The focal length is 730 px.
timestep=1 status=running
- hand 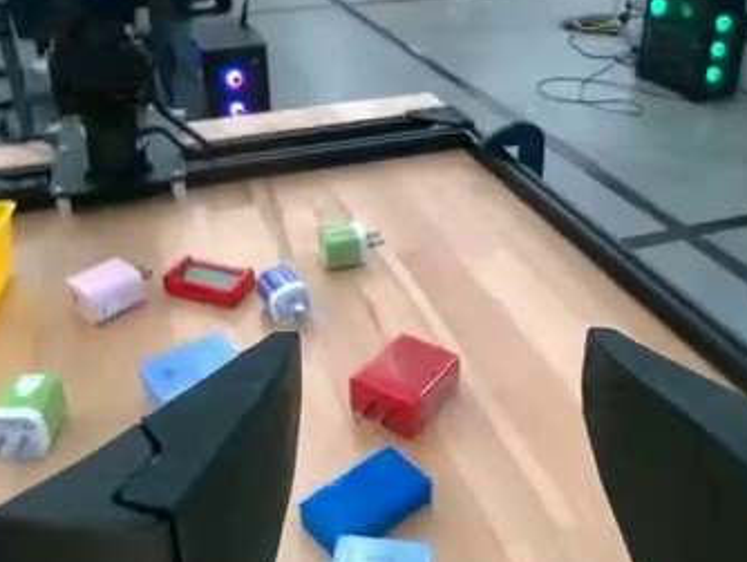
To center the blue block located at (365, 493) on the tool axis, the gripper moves 2 cm to the left and 20 cm down.
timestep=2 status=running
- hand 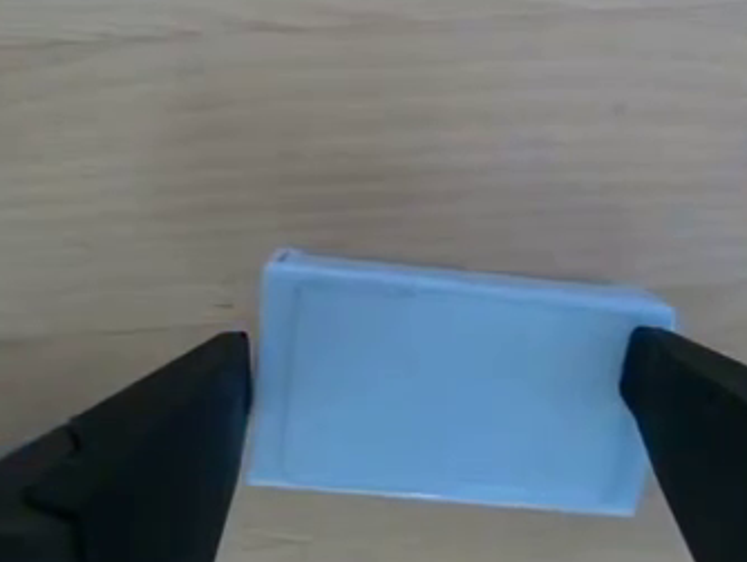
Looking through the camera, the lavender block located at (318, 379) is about 11 cm away.
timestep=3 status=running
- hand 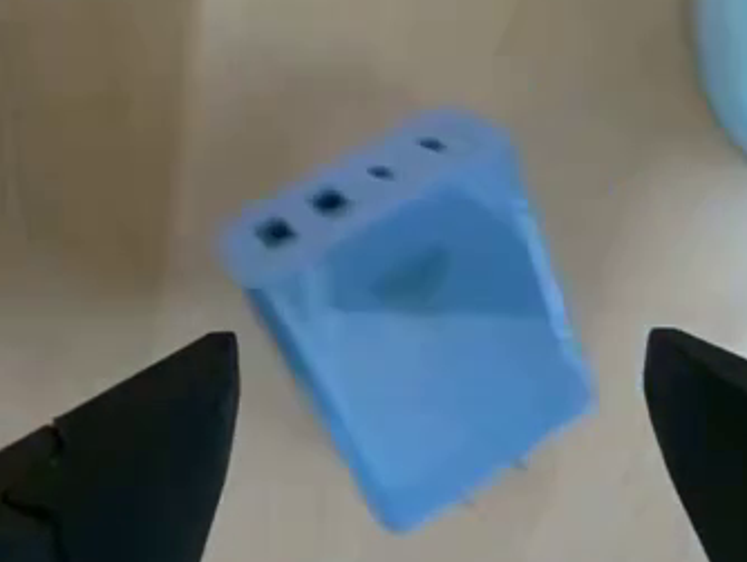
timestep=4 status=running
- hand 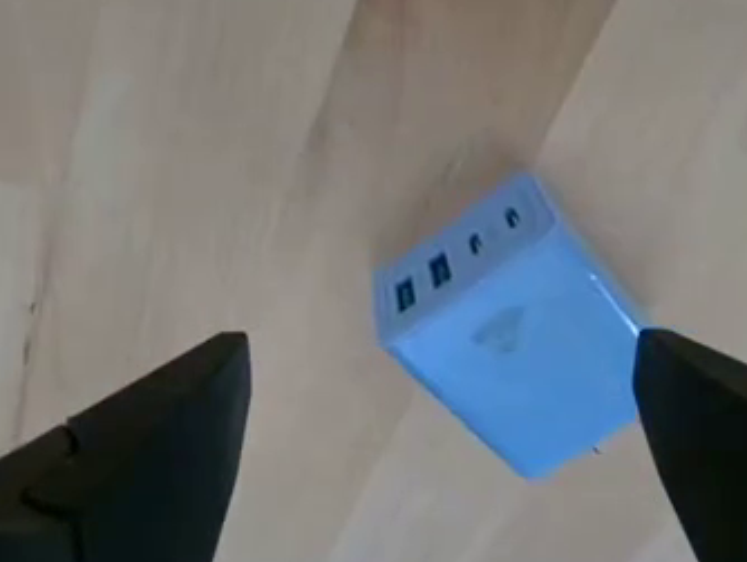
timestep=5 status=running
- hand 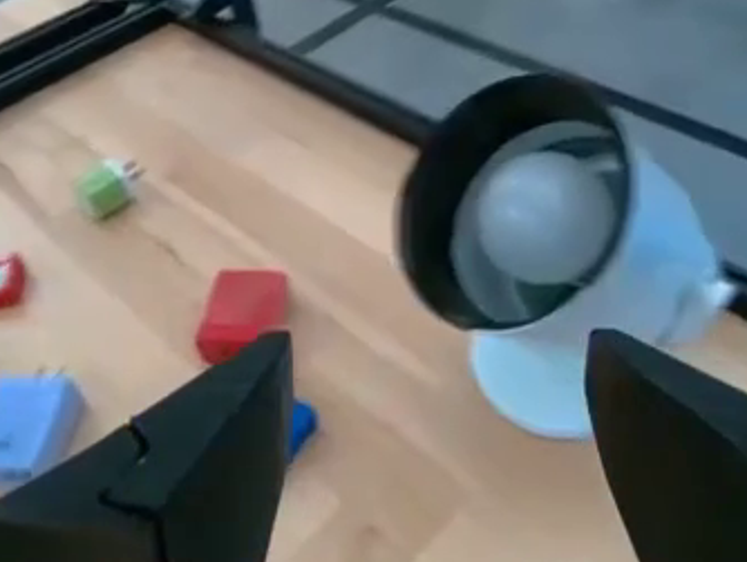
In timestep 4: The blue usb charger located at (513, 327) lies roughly 4 cm from the fingertips.
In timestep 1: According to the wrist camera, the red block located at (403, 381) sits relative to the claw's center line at 17 cm down.
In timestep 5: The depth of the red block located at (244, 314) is 43 cm.
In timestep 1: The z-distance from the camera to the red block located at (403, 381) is 43 cm.
